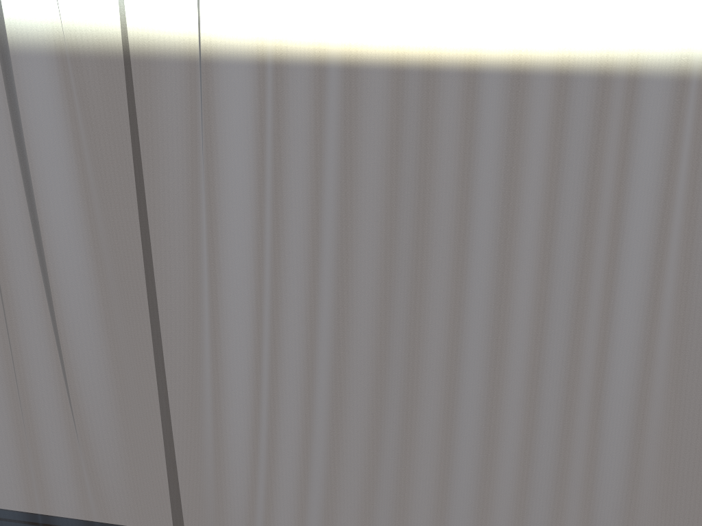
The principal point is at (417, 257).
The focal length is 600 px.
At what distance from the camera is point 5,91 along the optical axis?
110 cm

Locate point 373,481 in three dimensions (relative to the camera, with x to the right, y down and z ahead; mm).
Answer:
(-91, 462, 1239)

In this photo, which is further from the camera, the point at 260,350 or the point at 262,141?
the point at 260,350

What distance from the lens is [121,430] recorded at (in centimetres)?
127

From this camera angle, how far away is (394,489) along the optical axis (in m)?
1.19

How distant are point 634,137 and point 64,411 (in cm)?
127

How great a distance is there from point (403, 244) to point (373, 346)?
21 cm

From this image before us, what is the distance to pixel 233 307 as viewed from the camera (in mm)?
1123

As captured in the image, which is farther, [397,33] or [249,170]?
[249,170]

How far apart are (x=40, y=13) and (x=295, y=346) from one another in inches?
29.0

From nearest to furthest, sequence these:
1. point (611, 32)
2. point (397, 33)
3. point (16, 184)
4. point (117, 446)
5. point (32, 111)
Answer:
point (611, 32) → point (397, 33) → point (32, 111) → point (16, 184) → point (117, 446)

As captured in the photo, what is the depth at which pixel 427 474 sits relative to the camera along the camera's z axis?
1.21m

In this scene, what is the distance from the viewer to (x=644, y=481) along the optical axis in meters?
1.11

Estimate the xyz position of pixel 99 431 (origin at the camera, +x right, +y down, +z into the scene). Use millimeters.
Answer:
(-659, 361, 1250)

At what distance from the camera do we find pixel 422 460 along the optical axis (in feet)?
3.89

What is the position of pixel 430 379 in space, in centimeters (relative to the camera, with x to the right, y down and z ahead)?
(3, 23, 114)

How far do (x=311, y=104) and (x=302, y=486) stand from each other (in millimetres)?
790

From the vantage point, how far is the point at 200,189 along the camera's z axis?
1113 millimetres

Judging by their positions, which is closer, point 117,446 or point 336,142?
point 336,142

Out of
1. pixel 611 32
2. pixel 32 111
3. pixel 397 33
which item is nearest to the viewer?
pixel 611 32

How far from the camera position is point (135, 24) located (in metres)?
1.00

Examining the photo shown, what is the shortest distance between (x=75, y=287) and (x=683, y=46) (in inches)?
45.1

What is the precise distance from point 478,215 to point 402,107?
226 mm
